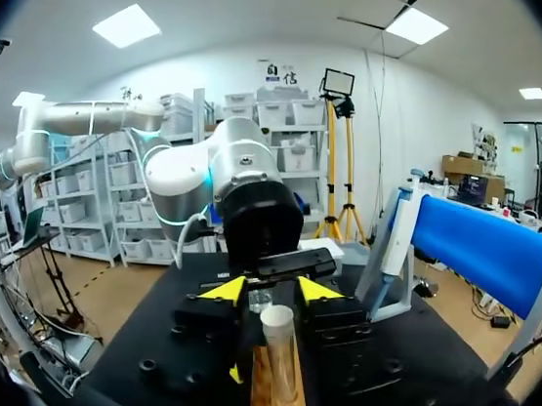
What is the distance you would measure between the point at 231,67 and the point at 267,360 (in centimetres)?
263.8

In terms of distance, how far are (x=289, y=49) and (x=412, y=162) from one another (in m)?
2.210

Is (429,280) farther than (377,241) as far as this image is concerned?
Yes

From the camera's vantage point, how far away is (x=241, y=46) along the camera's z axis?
1998mm

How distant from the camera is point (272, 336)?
0.387 ft

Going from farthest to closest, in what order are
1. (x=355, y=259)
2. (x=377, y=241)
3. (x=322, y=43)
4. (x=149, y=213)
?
(x=322, y=43), (x=149, y=213), (x=355, y=259), (x=377, y=241)

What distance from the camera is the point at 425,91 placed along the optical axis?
211.4cm

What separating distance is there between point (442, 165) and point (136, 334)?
3.573 meters

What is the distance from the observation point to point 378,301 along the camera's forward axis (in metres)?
0.243

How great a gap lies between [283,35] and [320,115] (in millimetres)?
1280

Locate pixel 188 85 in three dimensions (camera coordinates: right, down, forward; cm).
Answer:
(-100.2, -143.6, 207.6)

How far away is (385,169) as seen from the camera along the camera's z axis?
7.662 feet

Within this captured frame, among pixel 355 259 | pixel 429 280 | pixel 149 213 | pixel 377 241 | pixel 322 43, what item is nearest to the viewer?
pixel 377 241

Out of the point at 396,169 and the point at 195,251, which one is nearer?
the point at 195,251

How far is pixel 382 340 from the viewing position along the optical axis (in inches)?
10.83

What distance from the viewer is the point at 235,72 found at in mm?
2072

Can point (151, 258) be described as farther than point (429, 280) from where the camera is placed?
Yes

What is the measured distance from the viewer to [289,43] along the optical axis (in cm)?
200.4

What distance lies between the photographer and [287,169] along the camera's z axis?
1810 millimetres

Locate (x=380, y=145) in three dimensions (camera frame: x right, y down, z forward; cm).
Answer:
(138.3, -72.7, 227.9)

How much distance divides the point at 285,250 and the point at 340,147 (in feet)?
7.490

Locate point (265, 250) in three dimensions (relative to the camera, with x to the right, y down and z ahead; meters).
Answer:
(-0.005, 0.042, 0.181)

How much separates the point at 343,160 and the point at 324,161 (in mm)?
253
